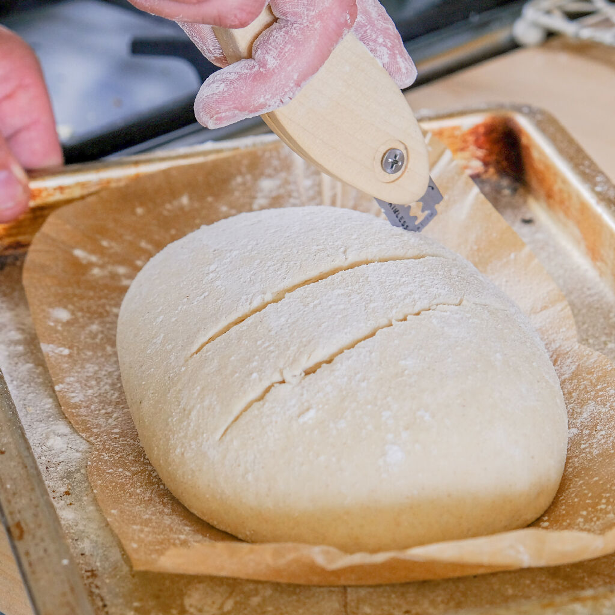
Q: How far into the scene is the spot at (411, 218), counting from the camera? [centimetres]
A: 40.1 cm
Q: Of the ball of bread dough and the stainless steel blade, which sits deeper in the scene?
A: the stainless steel blade
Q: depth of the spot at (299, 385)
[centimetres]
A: 32.2 cm
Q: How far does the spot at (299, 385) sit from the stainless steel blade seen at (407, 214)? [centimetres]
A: 10.6 cm
